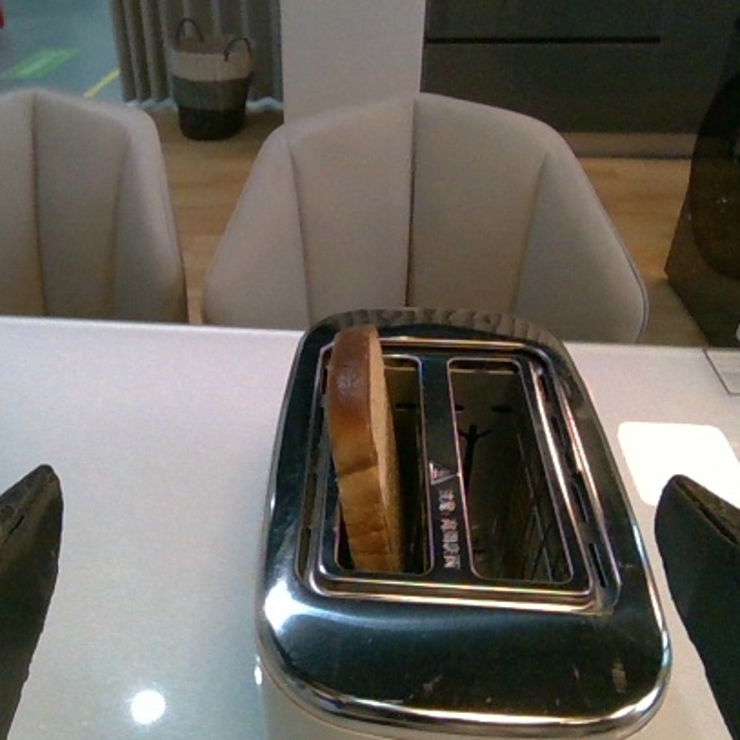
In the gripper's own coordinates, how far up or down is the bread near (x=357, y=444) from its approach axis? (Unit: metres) down: 0.116
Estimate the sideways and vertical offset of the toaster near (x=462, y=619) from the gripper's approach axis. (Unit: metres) right: 0.050 and down: 0.147
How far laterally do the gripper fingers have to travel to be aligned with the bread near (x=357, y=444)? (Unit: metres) right: 0.015
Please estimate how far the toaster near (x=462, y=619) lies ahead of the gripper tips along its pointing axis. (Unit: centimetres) 9.5
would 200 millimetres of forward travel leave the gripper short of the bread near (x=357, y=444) No.
